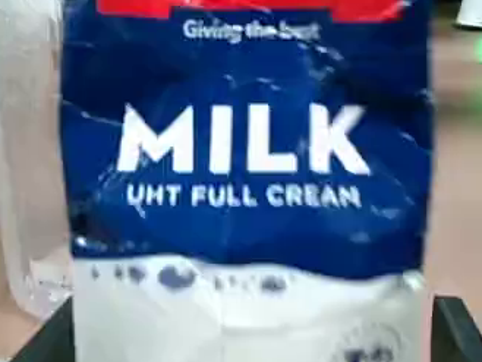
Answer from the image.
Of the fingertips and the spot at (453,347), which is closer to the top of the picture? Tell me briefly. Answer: The fingertips are closer to the top edge than the spot at (453,347).
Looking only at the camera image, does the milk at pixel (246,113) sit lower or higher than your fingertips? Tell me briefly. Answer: In the camera image, the milk at pixel (246,113) appears higher than the fingertips.
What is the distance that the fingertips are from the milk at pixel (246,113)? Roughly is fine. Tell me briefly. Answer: approx 0.08 meters
